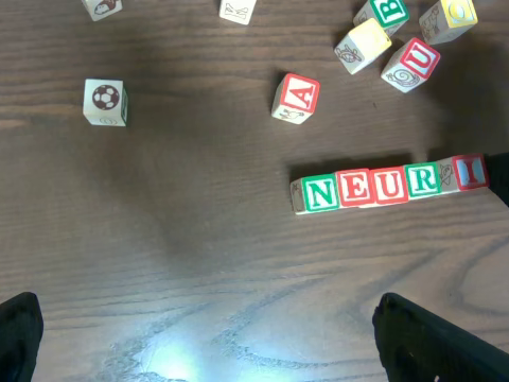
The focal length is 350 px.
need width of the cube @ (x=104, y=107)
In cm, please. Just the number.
3.4
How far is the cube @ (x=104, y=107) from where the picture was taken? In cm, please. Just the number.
27.6
